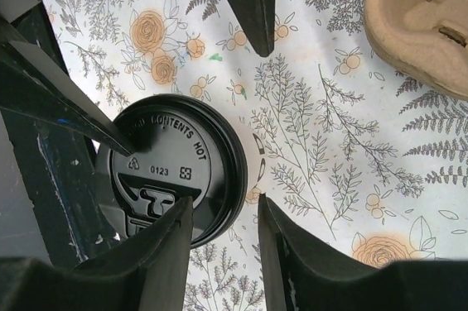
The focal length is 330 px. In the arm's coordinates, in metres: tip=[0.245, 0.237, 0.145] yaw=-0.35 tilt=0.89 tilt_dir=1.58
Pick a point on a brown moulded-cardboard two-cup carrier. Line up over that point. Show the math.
Brown moulded-cardboard two-cup carrier: at (429, 9)
Spot straight below the gripper: (240, 197)
Gap right in the picture ≈ 0.092 m
Gap up in the picture ≈ 0.110 m
Picture right, in the arm's axes = (cos(yaw), sin(yaw)) = (cos(-0.35), sin(-0.35)) = (0.939, -0.343)
Picture up, in the arm's axes = (-sin(yaw), cos(yaw)) = (0.343, 0.939)
Move = gap right × picture right + gap up × picture up = 0.092 × (0.939, -0.343) + 0.110 × (0.343, 0.939) = (0.124, 0.072) m
Target = tip + move = (0.245, 0.237) + (0.124, 0.072) = (0.369, 0.309) m
Distance to move = √(0.124² + 0.072²) = 0.143 m
Lined up before the move (within 0.02 m)? 0.143 ≥ 0.02, so no
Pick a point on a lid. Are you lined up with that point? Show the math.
Lid: at (190, 154)
Spot straight below the gripper: (240, 197)
Gap right in the picture ≈ -0.024 m
Gap up in the picture ≈ 0.022 m
Picture right, in the arm's axes = (cos(yaw), sin(yaw)) = (cos(-0.35), sin(-0.35)) = (0.939, -0.343)
Picture up, in the arm's axes = (-sin(yaw), cos(yaw)) = (0.343, 0.939)
Move = gap right × picture right + gap up × picture up = -0.024 × (0.939, -0.343) + 0.022 × (0.343, 0.939) = (-0.015, 0.029) m
Target = tip + move = (0.245, 0.237) + (-0.015, 0.029) = (0.230, 0.266) m
Distance to move = √((-0.015)² + 0.029²) = 0.033 m
Lined up (within 0.02 m)? 0.033 ≥ 0.02, so no
